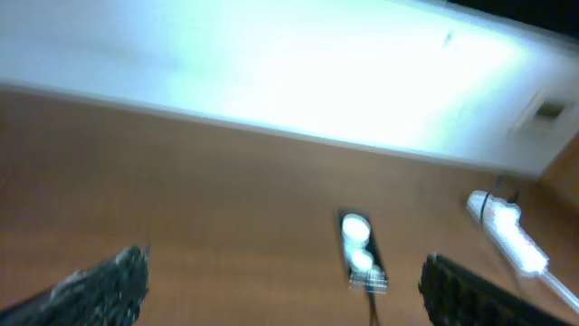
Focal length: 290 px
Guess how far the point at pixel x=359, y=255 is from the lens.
20.5 in

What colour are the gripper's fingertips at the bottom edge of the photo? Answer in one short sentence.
The gripper's fingertips are black.

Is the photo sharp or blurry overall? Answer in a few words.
Blurry and out of focus

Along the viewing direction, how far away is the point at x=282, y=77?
29.3 in

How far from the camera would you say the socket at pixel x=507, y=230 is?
25.7 in

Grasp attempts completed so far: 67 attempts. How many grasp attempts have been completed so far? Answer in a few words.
67 attempts

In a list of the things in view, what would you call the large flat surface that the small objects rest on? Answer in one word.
Table

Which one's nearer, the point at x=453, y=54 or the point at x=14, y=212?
the point at x=14, y=212

